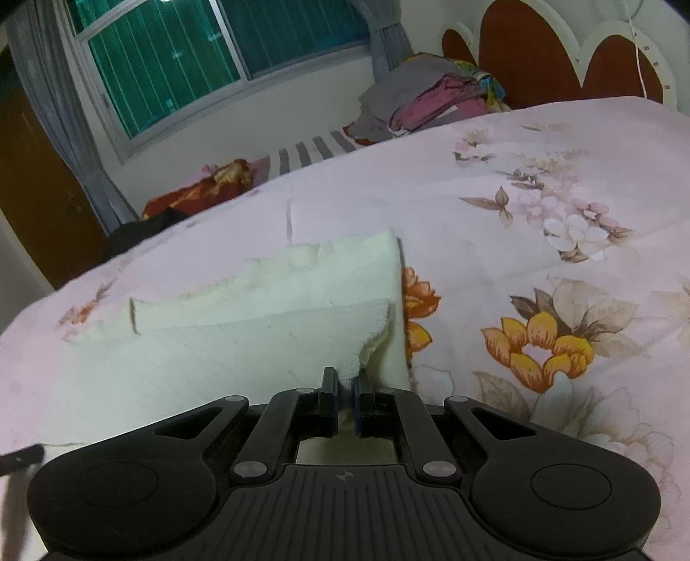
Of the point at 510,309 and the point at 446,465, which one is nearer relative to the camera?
the point at 446,465

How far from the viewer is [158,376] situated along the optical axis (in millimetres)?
215

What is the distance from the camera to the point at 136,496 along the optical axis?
4.1 cm

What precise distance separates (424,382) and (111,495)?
0.155 m

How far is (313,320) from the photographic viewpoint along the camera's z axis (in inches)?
7.41

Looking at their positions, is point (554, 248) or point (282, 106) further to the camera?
point (282, 106)

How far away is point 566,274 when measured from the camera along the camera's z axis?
0.182 meters

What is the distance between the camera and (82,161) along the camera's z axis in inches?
50.62

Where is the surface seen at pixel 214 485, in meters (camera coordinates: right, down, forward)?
(-0.023, 0.034, 0.049)

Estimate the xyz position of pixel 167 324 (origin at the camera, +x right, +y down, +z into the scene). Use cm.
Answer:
(-16.0, 2.2, 26.6)

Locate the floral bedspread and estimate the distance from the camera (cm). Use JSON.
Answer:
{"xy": [538, 181], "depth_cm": 26.3}

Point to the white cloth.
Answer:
(268, 311)

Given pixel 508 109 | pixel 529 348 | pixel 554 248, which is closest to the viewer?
pixel 529 348

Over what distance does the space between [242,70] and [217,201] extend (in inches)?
38.59

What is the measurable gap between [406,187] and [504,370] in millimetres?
229

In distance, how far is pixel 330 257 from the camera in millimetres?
260

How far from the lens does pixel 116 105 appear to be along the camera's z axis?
1.298 m

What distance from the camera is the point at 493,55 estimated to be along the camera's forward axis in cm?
97.2

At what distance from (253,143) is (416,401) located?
1.867 metres
